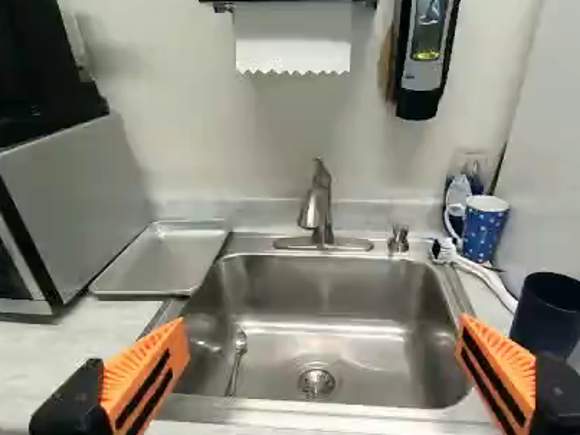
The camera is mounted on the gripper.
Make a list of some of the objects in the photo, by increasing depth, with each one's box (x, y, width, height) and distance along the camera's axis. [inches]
metal faucet: [273, 158, 100, 93]; 24.6 in
blue patterned mug: [461, 194, 48, 70]; 29.1 in
white dish brush: [432, 238, 86, 75]; 30.8 in
metal tray: [89, 220, 140, 80]; 32.3 in
stainless steel sink: [176, 235, 293, 174]; 36.0 in

